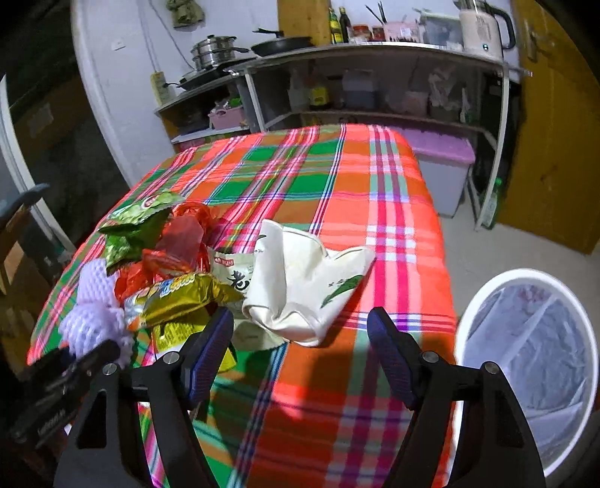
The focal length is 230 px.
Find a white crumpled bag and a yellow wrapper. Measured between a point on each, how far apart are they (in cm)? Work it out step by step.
White crumpled bag: pixel (300, 285), depth ≈ 14.2 cm
Yellow wrapper: pixel (176, 300), depth ≈ 12.5 cm
Difference across the image ≈ 7.6 cm
Depth difference = 14.2 − 12.5 = 1.7 cm
Straight-line distance = √(difference across the image² + depth difference²) = √(7.6² + 1.7²) = 7.8 cm
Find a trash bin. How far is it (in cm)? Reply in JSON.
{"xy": [473, 312], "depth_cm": 16.3}
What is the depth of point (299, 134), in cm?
40.3
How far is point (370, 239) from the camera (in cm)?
18.7
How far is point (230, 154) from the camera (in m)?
0.39
